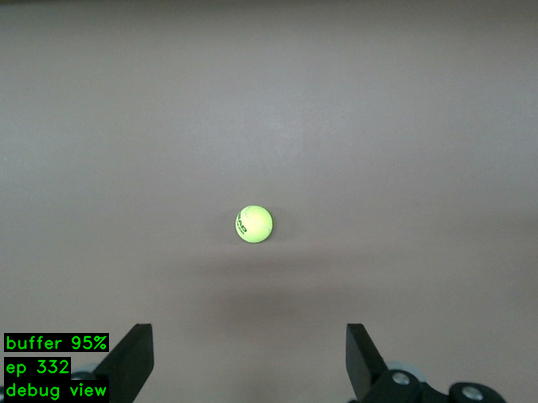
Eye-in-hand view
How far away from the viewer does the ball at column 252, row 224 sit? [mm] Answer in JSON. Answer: {"result_mm": 566}
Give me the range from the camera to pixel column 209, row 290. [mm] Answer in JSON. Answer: {"result_mm": 636}
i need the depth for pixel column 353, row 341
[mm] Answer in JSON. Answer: {"result_mm": 134}
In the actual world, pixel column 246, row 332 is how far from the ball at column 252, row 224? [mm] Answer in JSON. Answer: {"result_mm": 228}
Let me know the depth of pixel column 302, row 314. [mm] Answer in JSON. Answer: {"result_mm": 631}
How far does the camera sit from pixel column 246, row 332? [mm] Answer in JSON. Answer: {"result_mm": 638}
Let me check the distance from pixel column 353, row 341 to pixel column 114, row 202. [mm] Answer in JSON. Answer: {"result_mm": 603}
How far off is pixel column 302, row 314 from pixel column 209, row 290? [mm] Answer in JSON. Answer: {"result_mm": 185}
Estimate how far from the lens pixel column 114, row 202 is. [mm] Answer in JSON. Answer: {"result_mm": 633}
